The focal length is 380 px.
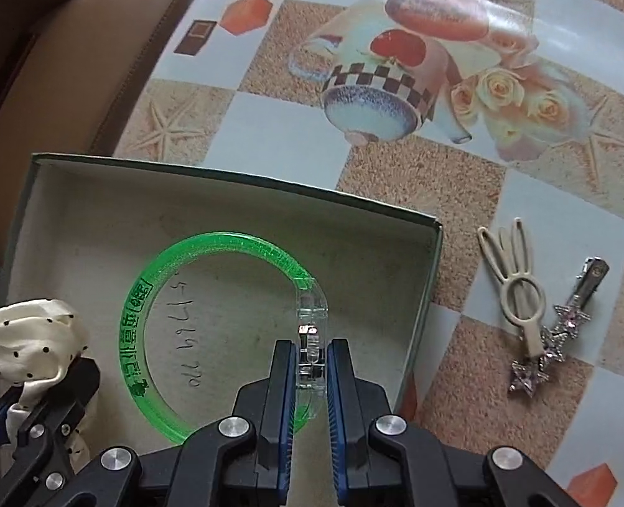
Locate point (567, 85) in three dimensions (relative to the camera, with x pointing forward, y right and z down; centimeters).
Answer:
(13.8, 12.0, -7.9)

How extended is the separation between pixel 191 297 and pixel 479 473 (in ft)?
0.450

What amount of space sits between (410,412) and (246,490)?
0.316ft

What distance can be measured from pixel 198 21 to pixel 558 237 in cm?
22.5

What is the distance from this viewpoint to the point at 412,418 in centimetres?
14.2

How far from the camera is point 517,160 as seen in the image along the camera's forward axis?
0.143m

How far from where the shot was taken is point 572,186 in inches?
5.32

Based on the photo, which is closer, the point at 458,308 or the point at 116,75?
the point at 458,308

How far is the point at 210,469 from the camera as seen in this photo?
6.3 centimetres

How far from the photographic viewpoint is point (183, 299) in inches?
6.56

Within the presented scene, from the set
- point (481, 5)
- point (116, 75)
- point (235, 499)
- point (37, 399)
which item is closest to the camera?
point (235, 499)

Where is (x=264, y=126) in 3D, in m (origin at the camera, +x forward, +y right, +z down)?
(0.174, -0.022, -0.060)

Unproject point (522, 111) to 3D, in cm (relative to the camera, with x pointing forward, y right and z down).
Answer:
(14.4, 9.4, -6.3)

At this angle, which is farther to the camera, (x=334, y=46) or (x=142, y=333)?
(x=334, y=46)

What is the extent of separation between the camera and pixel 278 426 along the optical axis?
0.259ft

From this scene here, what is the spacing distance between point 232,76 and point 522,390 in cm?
20.1

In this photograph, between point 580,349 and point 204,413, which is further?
point 204,413

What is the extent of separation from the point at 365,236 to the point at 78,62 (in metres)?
0.492

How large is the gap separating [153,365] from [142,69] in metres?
0.380

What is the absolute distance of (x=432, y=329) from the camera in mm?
145

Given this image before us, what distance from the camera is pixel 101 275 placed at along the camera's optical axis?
0.182 meters

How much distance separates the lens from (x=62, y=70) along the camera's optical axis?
16.03 inches

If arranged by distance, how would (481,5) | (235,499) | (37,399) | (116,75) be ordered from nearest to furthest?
(235,499)
(37,399)
(481,5)
(116,75)
